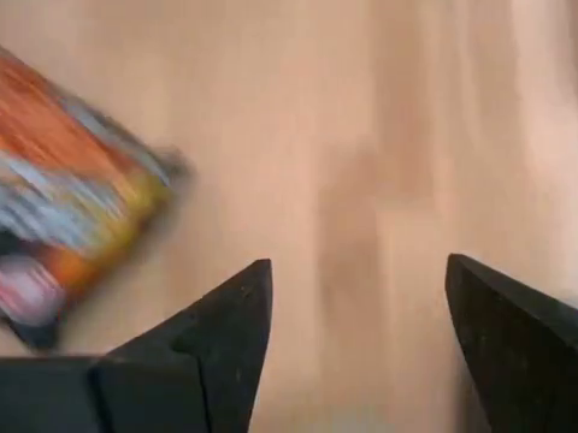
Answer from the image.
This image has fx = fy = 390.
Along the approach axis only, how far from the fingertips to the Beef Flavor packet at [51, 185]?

8 cm.

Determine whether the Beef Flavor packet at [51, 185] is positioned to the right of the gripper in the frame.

No.

